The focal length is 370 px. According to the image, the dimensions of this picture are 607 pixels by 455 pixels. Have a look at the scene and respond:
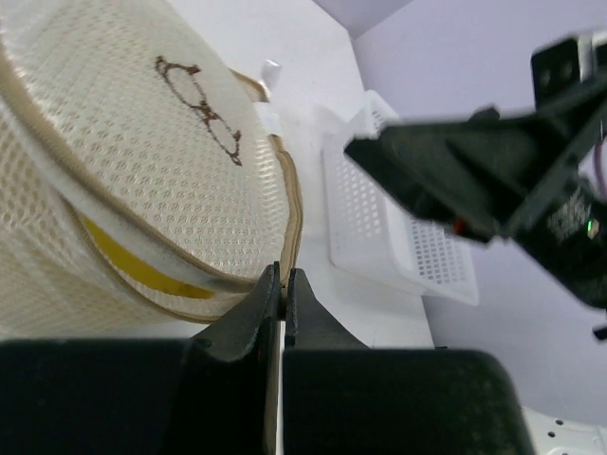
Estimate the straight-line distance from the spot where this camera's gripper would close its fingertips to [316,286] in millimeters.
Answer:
314

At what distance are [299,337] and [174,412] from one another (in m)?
0.048

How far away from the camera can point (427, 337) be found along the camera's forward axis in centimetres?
68.8

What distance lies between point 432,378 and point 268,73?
0.523 meters

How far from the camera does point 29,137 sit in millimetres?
98

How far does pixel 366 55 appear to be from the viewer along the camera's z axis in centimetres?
84.2

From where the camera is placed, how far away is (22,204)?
0.115 m

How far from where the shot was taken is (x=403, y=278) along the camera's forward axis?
42.4cm

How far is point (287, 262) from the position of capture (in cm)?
16.6

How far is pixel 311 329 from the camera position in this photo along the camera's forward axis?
0.084m

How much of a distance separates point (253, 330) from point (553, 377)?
2.452 feet

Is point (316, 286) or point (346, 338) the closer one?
point (346, 338)

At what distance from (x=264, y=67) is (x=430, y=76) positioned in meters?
0.427

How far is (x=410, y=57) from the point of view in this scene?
0.781 m

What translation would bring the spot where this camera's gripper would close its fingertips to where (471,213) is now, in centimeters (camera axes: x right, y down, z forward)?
(9.4, -2.6, 4.2)

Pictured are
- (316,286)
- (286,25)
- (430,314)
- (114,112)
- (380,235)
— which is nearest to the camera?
(114,112)

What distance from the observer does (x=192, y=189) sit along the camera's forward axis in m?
0.133

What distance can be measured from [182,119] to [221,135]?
0.062ft

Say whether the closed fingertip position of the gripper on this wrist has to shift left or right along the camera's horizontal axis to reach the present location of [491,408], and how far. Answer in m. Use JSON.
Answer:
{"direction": "right", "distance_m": 0.021}

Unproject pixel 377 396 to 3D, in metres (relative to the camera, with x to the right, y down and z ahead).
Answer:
(0.006, 0.014, 0.030)

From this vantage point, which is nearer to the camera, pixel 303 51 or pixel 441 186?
pixel 441 186

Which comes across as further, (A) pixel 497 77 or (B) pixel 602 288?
(A) pixel 497 77

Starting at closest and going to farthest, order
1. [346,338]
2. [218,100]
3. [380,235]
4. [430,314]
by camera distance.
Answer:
[346,338]
[218,100]
[380,235]
[430,314]

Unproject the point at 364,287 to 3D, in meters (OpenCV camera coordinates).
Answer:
(0.093, 0.086, 0.552)

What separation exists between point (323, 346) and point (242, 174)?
0.329 ft

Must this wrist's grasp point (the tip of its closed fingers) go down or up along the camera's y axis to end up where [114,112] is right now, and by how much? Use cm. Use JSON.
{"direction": "up", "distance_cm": 5.5}

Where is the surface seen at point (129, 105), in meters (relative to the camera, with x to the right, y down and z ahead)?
(-0.057, -0.041, 0.122)
